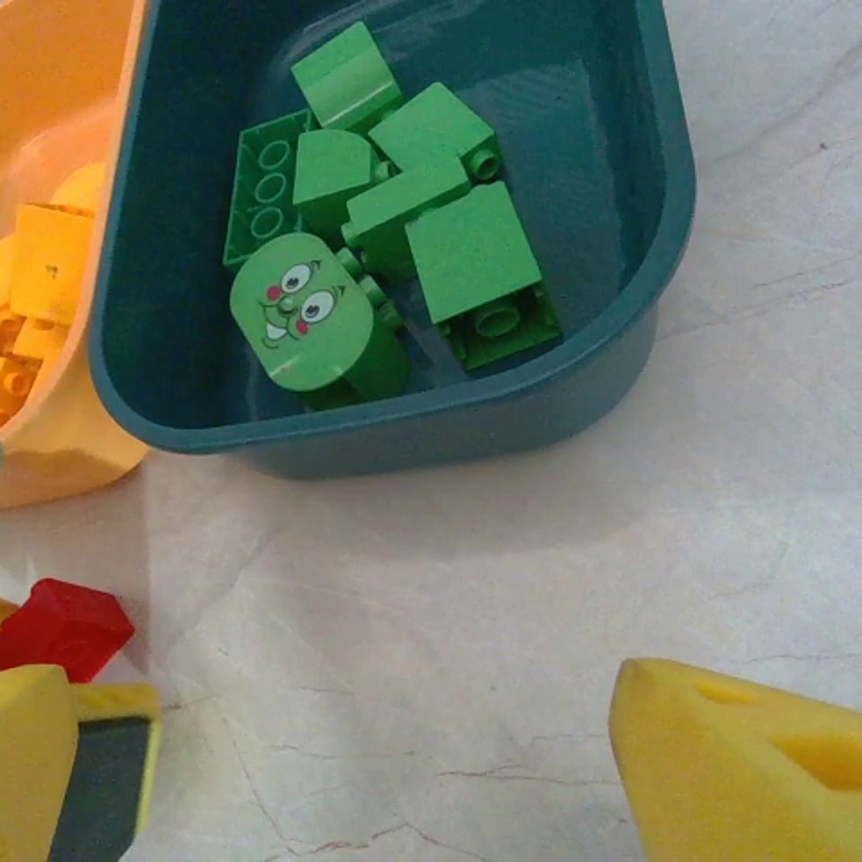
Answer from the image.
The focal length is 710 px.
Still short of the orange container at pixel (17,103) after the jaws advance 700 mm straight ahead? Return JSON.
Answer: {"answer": false}
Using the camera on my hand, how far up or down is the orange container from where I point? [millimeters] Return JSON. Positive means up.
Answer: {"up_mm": 66}
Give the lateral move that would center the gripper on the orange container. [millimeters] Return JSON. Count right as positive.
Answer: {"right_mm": -169}
